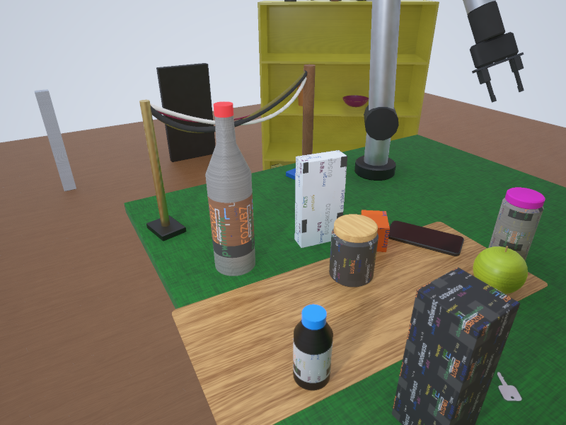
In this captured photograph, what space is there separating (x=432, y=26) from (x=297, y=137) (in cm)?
94.3

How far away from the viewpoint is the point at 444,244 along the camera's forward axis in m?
0.797

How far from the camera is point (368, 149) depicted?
1078 millimetres

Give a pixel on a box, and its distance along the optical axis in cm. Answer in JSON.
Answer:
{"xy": [318, 195], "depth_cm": 76.0}

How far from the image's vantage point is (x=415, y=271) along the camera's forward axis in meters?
0.735

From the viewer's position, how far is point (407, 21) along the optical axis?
2.116 meters

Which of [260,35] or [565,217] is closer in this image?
[565,217]

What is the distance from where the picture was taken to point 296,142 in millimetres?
2488

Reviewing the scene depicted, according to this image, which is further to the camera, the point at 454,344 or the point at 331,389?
the point at 331,389

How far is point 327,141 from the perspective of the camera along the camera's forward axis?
2468 mm

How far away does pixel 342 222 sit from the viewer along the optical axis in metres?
0.680

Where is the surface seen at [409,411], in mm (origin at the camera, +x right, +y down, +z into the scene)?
(145, 227, 458)

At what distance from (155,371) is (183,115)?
1.244 metres

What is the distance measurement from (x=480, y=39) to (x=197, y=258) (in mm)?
829

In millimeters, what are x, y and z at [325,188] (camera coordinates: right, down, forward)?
(81, -45, 759)

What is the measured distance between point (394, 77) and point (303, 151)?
11.42 inches

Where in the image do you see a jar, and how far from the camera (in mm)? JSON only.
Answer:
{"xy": [353, 250], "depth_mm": 653}

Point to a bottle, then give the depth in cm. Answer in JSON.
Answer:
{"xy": [230, 199], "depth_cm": 65.2}

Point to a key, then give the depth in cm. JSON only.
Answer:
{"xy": [508, 391], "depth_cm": 51.3}

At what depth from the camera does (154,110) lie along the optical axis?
29.29 inches
